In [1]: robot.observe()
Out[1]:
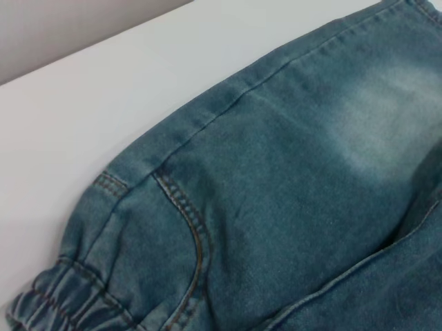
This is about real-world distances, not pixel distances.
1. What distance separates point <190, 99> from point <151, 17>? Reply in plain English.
The distance is about 0.112 m.
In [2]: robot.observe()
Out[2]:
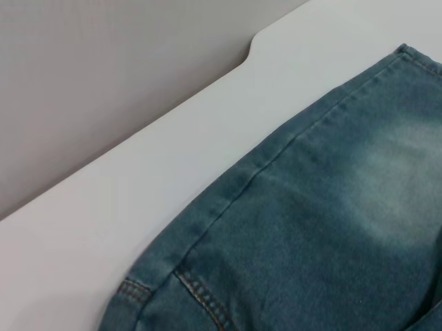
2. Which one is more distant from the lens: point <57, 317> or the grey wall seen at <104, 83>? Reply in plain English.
The grey wall seen at <104, 83> lies farther out.
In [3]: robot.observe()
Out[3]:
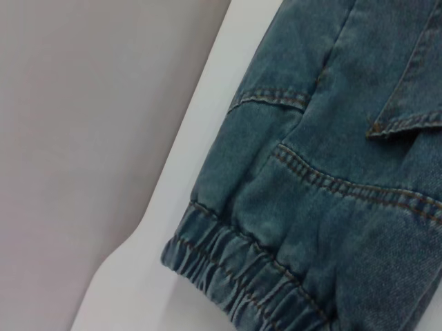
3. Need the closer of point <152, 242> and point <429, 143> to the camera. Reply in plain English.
Looks like point <429, 143>.
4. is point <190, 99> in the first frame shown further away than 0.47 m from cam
No
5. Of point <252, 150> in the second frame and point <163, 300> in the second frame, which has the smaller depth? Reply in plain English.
Point <163, 300> in the second frame is closer to the camera.
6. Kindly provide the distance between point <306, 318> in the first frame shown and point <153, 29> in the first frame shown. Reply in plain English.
Best guess: 0.265 m.
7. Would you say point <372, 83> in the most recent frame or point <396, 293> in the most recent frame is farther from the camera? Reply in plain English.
Point <372, 83> in the most recent frame is the more distant one.
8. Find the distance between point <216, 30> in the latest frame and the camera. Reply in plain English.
The camera is 0.385 m from point <216, 30> in the latest frame.
